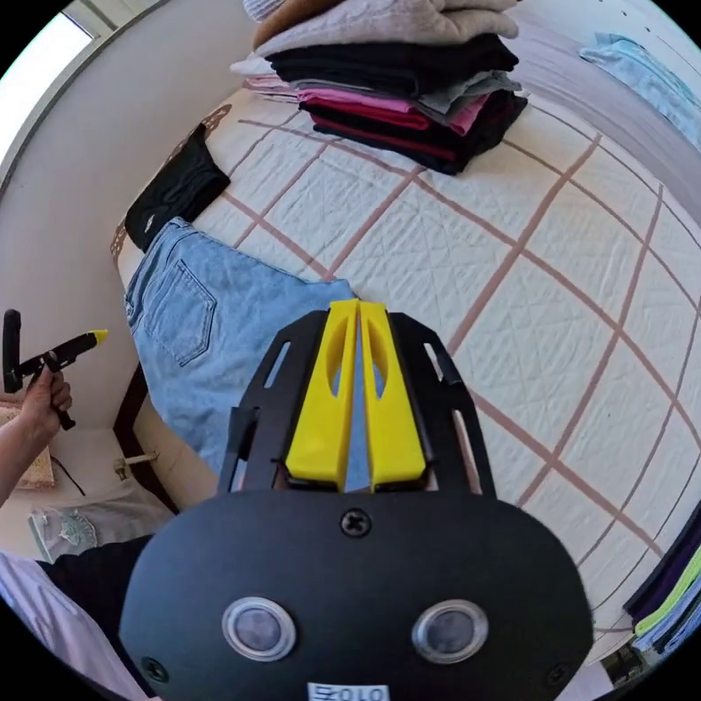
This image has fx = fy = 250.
What is the true 3D distance from the surface at (x=553, y=266) to the surface at (x=501, y=249) (inches)? Roughly is fine. -> 3 inches
Which is the far one, the surface at (x=553, y=266) or the surface at (x=248, y=163)? -> The surface at (x=248, y=163)
Which is farther from the spot the photo was taken from, the surface at (x=501, y=249) or the surface at (x=371, y=205)? -> The surface at (x=371, y=205)
Depth reading at the surface at (x=183, y=306) (inches)? Roughly is fine. -> 16 inches
What's the distance between the surface at (x=267, y=280) and the surface at (x=226, y=316) (inches)? Roughly is fine. -> 4 inches
distance from camera to the surface at (x=226, y=316) (inches)? Roughly is fine. -> 15 inches
